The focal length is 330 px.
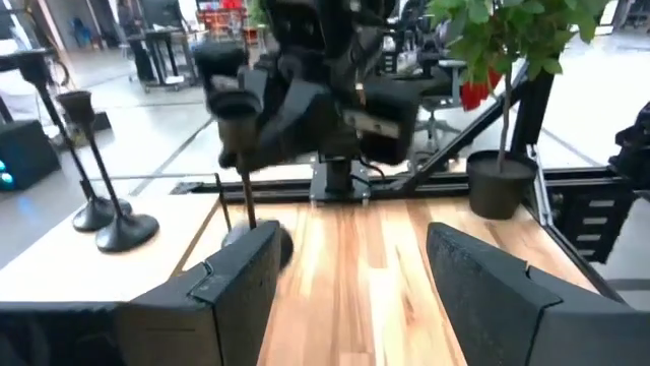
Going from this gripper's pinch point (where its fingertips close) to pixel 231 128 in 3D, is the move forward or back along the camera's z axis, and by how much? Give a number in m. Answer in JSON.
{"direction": "forward", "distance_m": 0.099}

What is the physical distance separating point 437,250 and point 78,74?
19.730 feet

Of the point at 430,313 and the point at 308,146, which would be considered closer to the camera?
the point at 308,146

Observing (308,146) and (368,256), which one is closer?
(308,146)

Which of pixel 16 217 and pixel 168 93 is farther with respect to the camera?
pixel 168 93

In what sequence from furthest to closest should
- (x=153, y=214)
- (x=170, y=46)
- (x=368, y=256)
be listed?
(x=170, y=46) → (x=368, y=256) → (x=153, y=214)

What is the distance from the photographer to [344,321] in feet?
1.476

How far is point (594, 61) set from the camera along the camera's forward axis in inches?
189.96

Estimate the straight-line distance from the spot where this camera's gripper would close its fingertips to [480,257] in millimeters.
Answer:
41

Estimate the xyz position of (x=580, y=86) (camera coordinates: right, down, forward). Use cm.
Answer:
(304.8, -120.0, 392.7)

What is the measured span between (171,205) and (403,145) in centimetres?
35.8

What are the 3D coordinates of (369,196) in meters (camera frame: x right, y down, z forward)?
(0.090, 0.022, 0.712)

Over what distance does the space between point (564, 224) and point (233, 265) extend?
831 millimetres

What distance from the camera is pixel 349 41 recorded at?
24.9cm

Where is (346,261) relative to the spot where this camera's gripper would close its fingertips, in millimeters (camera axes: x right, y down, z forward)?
(22, 108, 447)

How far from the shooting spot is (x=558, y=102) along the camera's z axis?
140.00 inches

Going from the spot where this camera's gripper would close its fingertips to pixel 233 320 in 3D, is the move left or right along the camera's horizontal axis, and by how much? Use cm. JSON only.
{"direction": "left", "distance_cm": 2.9}

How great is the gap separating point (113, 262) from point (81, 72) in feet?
18.703

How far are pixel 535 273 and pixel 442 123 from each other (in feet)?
9.799

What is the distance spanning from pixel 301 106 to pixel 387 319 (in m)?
0.338

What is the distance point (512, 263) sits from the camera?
0.246 feet

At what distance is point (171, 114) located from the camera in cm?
415.6

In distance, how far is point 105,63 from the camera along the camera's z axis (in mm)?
4887

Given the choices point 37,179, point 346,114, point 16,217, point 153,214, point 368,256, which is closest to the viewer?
point 346,114

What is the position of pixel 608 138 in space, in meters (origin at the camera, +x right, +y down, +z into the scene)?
(2.319, -0.394, 2.685)

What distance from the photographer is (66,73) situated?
3.875 m

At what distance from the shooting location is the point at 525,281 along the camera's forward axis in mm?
67
